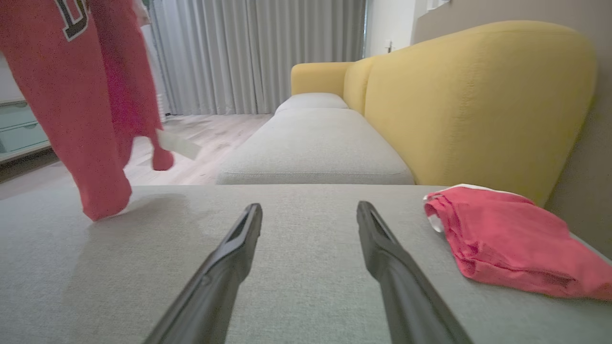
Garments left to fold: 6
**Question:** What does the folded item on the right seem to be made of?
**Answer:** Soft fabric

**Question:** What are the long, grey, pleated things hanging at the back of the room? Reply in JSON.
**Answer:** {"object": "curtains"}

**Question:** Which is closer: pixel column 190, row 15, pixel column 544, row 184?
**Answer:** pixel column 544, row 184

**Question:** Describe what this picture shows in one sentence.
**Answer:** A gripper's two dark fingers reach over a grey padded surface in a room, with a folded red cloth on the right, a hanging red garment on the left, and a yellow-backed sofa behind.

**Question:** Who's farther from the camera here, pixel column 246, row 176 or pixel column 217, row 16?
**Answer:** pixel column 217, row 16

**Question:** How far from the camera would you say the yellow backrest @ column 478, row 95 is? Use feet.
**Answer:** 1.6

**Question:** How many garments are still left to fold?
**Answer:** There are 6 garments left to fold.

